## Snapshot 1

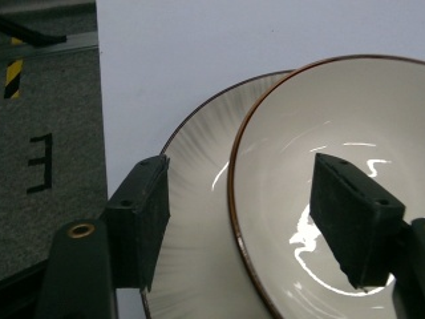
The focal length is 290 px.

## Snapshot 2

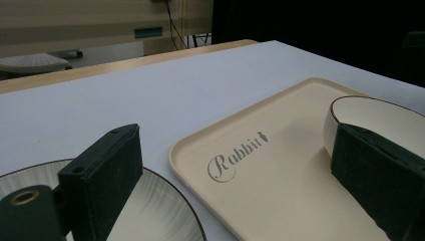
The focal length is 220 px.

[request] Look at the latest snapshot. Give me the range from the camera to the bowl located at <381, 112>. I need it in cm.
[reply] 24.8
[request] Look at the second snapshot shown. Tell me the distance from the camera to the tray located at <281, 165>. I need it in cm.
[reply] 23.6
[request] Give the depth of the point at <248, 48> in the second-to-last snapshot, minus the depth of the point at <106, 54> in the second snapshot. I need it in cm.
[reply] -170.2
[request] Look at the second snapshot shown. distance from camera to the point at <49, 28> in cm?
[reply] 108.3
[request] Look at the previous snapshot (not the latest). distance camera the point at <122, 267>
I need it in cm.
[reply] 7.1
